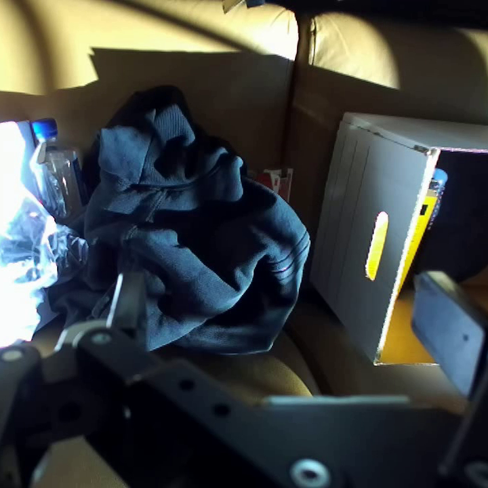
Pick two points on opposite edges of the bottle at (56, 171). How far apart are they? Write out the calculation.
Actual span ~ 14.7 cm
Opposite edges: (48, 118), (65, 221)
Span in the image = sqrt((65 - 48)**2 + (221 - 118)**2) = 104 px
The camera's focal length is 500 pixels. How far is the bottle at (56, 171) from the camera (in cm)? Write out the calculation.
Depth = focal length * actual span / span in the image = 500 * 14.7 / 104 = 70.7 cm
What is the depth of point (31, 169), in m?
0.70
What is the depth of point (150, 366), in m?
0.10
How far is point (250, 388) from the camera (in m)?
0.70
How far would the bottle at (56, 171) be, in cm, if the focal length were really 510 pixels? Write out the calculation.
Depth = focal length * actual span / span in the image = 510 * 14.7 / 104 = 72.1 cm
